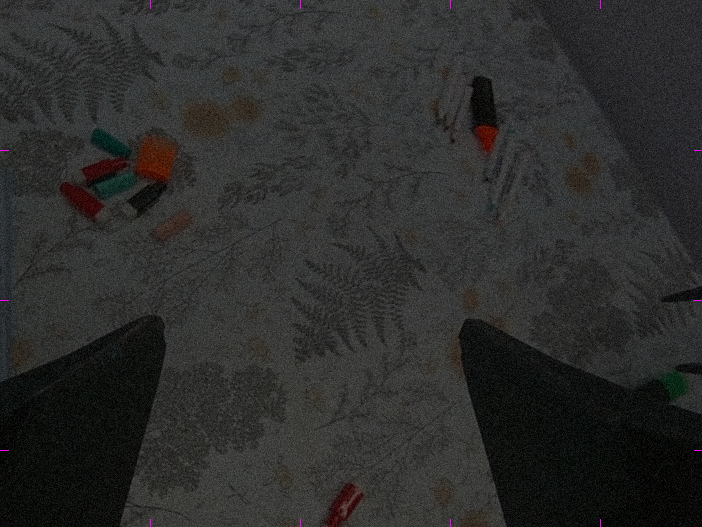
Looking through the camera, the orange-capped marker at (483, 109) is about 56.3 centimetres away.
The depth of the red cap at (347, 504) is 36.4 centimetres.
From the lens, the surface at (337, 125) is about 49.1 centimetres away.
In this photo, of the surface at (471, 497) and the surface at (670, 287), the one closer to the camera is the surface at (471, 497).
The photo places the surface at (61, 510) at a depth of 8.7 centimetres.
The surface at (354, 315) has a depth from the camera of 43.1 centimetres.
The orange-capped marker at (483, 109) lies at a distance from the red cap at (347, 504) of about 42.3 centimetres.
